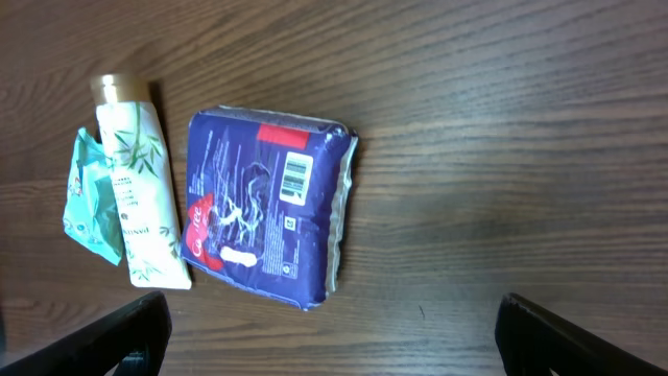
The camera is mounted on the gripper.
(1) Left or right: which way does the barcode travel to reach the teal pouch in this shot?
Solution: Left.
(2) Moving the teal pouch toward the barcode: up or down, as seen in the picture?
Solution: Up.
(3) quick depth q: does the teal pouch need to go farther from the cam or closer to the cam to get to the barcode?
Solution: Closer.
